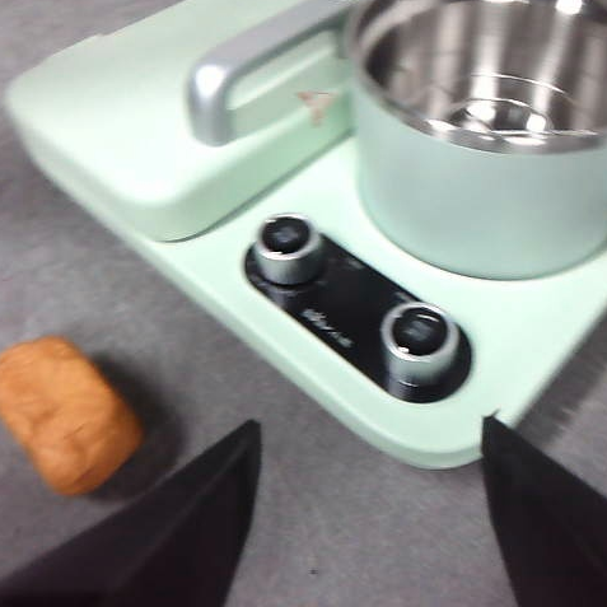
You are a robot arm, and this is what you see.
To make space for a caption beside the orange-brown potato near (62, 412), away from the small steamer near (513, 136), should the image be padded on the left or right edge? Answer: left
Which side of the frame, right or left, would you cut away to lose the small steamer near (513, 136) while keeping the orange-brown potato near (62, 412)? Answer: right
